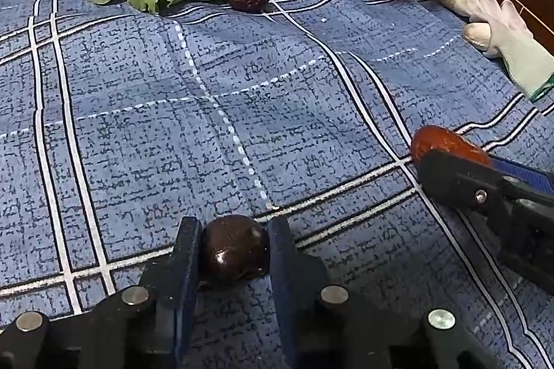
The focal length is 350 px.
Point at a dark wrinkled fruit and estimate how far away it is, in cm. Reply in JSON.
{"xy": [234, 242], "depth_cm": 10.7}
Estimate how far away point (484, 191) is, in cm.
10.3
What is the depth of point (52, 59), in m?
0.18
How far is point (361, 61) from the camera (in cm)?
18.0
